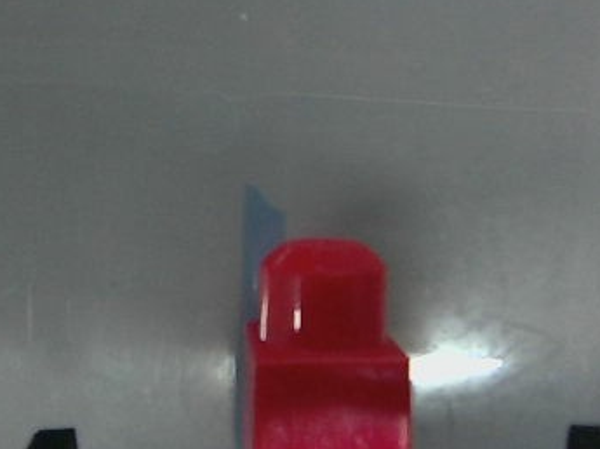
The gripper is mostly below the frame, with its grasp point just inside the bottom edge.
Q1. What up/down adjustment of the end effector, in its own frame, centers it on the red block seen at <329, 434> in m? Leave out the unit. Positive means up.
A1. +0.003

